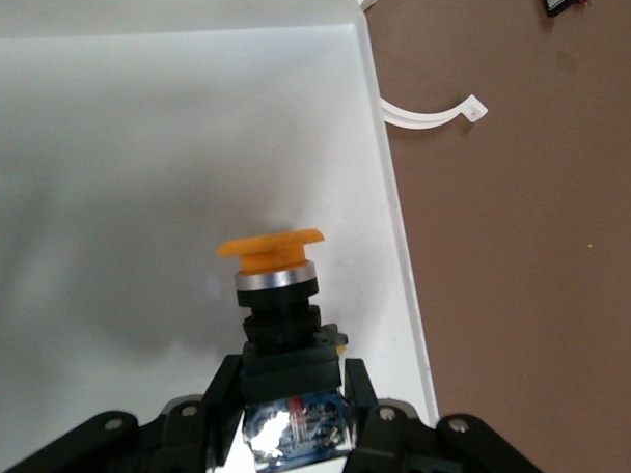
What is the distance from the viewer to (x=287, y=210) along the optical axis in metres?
0.187

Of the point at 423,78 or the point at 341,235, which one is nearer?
the point at 341,235

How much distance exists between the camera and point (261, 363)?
0.439 feet

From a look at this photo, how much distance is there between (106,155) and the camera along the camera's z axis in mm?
173

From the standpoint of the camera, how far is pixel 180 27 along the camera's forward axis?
0.183 m

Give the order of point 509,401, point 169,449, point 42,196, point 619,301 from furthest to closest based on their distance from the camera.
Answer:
1. point 619,301
2. point 509,401
3. point 42,196
4. point 169,449

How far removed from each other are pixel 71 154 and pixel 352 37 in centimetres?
14.1

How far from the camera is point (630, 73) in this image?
46.1 centimetres

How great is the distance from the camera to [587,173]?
0.441m

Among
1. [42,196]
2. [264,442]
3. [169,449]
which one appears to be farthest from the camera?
[42,196]

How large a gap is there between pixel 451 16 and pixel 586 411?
45.1 cm

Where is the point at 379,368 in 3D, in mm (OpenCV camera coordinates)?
(30, 62, 187)

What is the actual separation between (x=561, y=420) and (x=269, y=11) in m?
0.472

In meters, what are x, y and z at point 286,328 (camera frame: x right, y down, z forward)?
(-0.010, 0.031, 0.137)

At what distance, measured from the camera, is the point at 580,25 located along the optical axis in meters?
0.453

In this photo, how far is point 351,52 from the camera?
0.651 ft

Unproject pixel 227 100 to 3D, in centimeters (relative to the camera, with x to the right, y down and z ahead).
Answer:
(-4.0, -6.3, 18.6)

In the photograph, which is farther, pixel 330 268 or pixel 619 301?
pixel 619 301

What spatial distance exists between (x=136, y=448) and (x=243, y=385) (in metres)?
0.035

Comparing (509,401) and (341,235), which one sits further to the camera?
(509,401)

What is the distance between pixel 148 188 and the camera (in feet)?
0.576

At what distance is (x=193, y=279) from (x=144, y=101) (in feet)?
0.269

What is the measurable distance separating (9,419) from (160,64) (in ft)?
0.520
